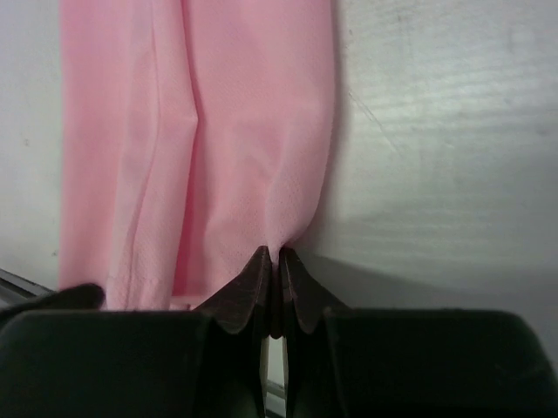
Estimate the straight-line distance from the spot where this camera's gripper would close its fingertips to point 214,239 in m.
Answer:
0.034

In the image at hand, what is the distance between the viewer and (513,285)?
0.101 meters

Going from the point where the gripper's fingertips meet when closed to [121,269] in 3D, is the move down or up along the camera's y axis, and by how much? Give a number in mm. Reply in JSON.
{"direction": "down", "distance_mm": 20}

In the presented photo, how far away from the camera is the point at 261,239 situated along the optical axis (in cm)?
14.9

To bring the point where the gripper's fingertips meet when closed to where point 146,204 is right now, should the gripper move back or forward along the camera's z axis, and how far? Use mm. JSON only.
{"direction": "forward", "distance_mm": 39}

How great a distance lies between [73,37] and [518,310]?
278mm

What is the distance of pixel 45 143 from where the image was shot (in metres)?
0.290

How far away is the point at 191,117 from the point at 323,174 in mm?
75

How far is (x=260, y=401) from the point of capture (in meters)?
0.092

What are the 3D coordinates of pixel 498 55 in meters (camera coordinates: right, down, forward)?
(0.063, -0.044, 0.097)

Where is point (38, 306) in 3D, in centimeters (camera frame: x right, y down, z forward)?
(-13.2, 5.4, 18.7)

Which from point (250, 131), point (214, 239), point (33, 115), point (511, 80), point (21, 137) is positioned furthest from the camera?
point (21, 137)

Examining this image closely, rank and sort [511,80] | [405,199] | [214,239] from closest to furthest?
[511,80] → [405,199] → [214,239]

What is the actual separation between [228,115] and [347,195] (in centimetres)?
6.6

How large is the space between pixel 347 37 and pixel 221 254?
0.108m

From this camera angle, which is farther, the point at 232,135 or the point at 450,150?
the point at 232,135

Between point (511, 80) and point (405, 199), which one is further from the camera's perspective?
point (405, 199)

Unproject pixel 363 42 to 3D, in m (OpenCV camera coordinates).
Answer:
(0.030, -0.058, 0.119)

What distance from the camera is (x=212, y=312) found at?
78 mm

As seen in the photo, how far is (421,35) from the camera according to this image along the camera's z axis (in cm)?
10.8

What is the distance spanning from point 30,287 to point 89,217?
0.175m

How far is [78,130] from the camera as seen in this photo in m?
0.241

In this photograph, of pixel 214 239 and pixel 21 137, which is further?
pixel 21 137

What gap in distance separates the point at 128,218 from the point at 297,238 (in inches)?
4.81

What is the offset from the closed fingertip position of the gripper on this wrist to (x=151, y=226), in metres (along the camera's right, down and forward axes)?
(-0.065, -0.009, 0.034)

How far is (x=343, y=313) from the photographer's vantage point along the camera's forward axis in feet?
0.109

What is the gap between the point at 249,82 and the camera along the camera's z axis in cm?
14.5
